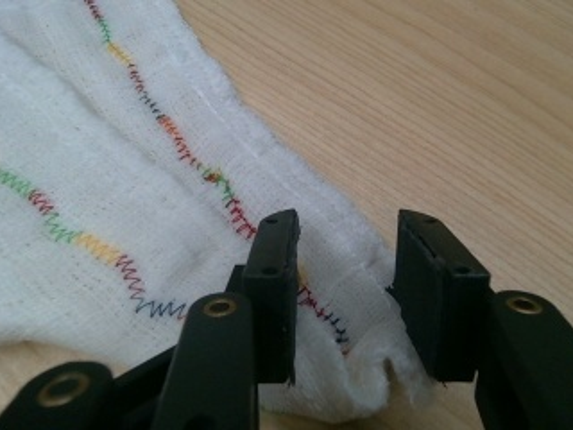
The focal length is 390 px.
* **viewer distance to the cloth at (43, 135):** 11.0 centimeters
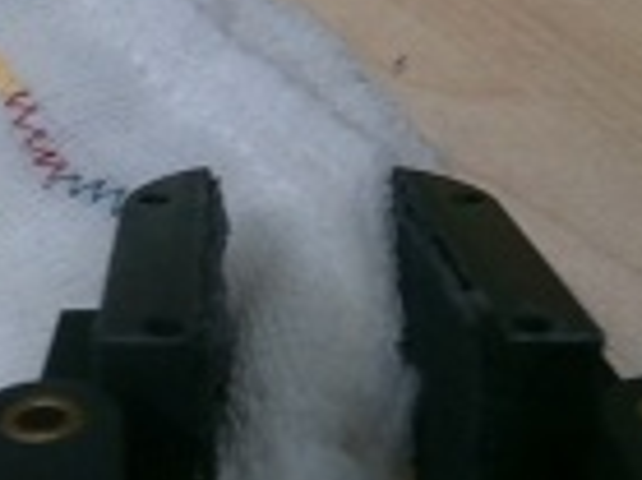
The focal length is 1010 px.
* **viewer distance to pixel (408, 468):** 8.6 centimeters
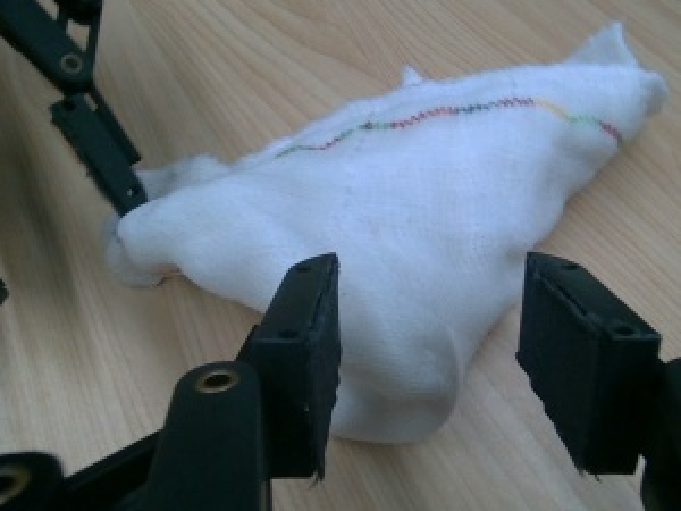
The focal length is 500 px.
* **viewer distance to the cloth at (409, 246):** 13.1 centimeters
